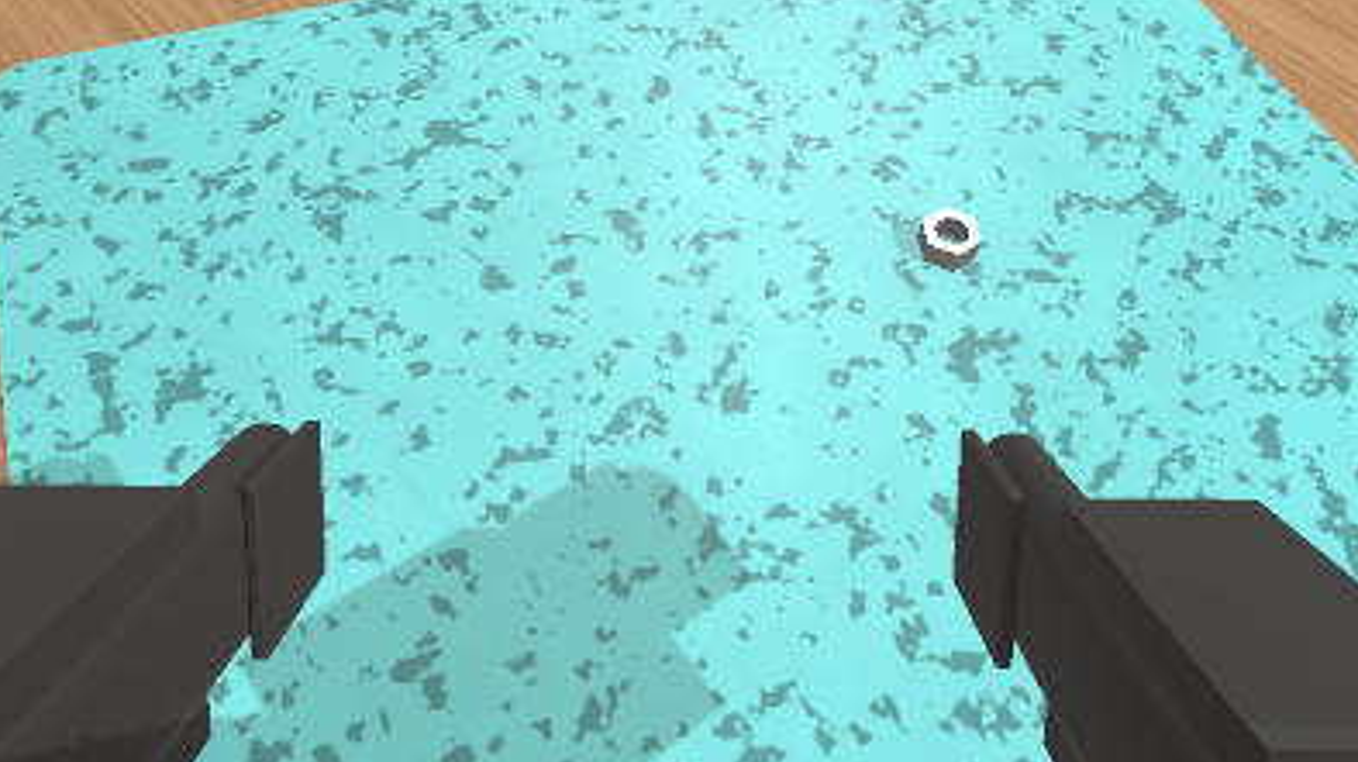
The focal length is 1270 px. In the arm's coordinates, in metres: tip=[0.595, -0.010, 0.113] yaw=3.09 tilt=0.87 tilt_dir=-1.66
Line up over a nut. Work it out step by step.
Nut: pixel (949, 229)
Where the gripper would land if lowered straight down: (633, 625)
Offset right in the image ≈ 0.054 m
Offset up in the image ≈ 0.076 m
Image right, in the arm's axes = (cos(yaw), sin(yaw)) = (cos(3.09), sin(3.09)) = (-0.999, 0.052)
Image up, in the arm's axes = (-sin(yaw), cos(yaw)) = (-0.052, -0.999)
Move = offset right · image right + offset up · image up = 0.054 · (-0.999, 0.052) + 0.076 · (-0.052, -0.999) = (-0.058, -0.073) m
Target = tip + move = (0.595, -0.010) + (-0.058, -0.073) = (0.537, -0.083) m
Distance to move = √((-0.058)² + (-0.073)²) = 0.093 m
Lined up before the move (within 0.02 m)? 0.093 ≥ 0.02, so no
